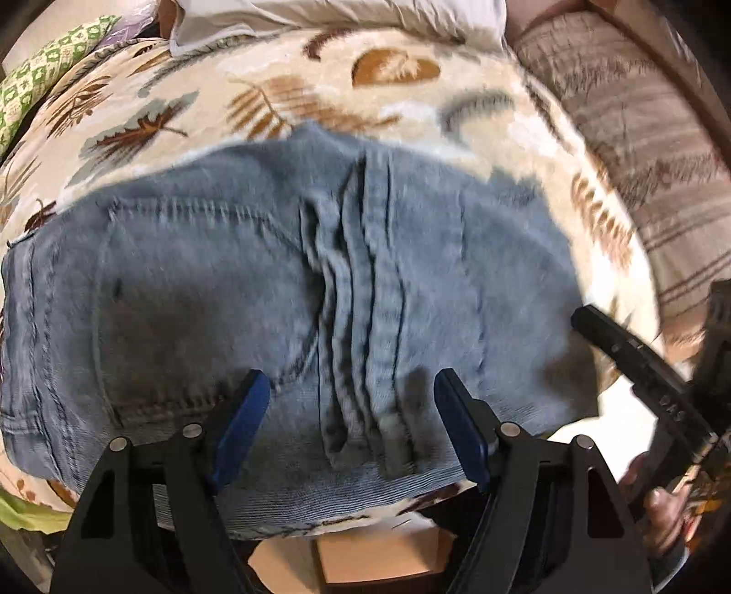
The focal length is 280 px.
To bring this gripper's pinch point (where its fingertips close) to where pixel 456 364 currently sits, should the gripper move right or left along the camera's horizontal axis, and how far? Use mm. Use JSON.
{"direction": "right", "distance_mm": 52}

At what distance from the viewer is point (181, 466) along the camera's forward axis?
55mm

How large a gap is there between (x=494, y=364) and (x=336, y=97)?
0.276 metres

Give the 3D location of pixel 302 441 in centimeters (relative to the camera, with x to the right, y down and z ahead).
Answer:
(-2.3, 6.6, 11.9)

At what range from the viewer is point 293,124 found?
20.8 cm

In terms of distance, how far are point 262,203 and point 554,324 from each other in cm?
20.2

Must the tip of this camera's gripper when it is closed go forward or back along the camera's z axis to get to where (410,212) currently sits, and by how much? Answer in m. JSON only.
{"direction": "forward", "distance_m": 0.022}

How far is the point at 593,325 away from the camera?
0.129 metres

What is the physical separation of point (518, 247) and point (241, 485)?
204 millimetres

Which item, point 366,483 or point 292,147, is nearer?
point 366,483

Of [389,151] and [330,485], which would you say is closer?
[330,485]

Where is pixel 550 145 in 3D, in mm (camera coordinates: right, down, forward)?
(271, -210, 272)

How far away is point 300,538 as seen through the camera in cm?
13.3

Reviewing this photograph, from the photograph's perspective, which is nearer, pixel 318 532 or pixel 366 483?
pixel 366 483

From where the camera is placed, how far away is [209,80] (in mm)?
222

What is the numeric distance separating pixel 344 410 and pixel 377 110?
0.262m

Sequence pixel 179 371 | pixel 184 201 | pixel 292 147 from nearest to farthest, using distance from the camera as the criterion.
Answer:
pixel 179 371
pixel 184 201
pixel 292 147

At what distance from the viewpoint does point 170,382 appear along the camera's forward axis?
4.04 inches

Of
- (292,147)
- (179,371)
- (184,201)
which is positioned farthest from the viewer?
(292,147)

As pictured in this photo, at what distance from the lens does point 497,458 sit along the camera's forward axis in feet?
0.210

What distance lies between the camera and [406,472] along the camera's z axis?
0.099 meters

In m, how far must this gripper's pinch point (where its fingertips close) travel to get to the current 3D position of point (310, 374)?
0.020

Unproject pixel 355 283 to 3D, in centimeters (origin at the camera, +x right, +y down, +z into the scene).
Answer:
(0.2, -0.8, 13.4)

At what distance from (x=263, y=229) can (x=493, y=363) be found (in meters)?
0.148

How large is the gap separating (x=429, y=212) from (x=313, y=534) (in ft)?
0.700

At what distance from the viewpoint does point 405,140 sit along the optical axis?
216mm

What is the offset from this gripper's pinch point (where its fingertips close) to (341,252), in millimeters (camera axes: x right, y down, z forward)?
(-5, -59, 12)
